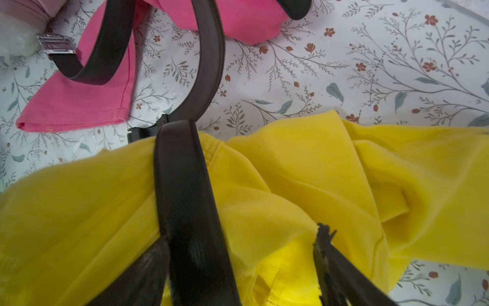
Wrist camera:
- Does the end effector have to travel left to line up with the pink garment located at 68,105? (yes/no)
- yes
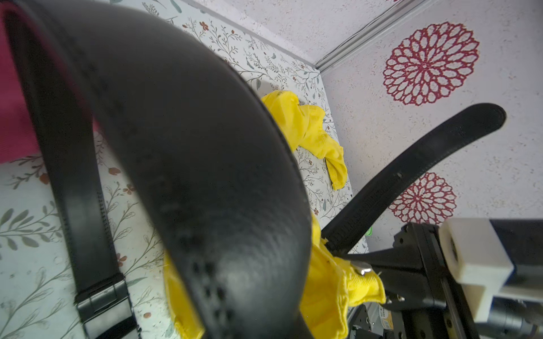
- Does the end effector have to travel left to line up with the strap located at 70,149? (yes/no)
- yes
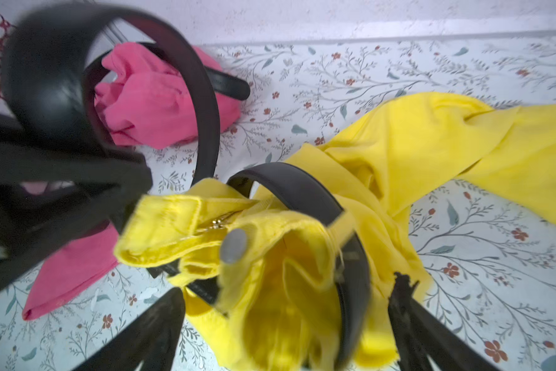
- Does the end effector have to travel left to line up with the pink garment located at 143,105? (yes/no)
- yes
